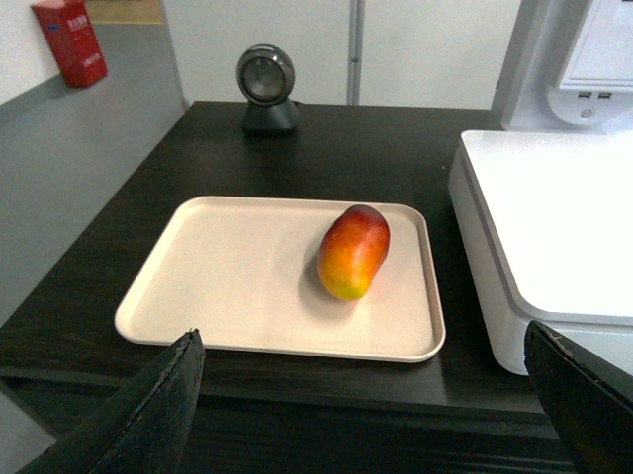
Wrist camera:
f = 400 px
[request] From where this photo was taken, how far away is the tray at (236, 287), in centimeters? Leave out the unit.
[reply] 41.0
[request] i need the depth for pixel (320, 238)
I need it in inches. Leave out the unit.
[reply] 18.3
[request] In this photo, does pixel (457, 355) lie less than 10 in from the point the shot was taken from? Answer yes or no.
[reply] no
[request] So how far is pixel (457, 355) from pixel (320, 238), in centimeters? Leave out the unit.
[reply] 19.8
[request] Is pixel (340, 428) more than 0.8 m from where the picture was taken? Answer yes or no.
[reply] no
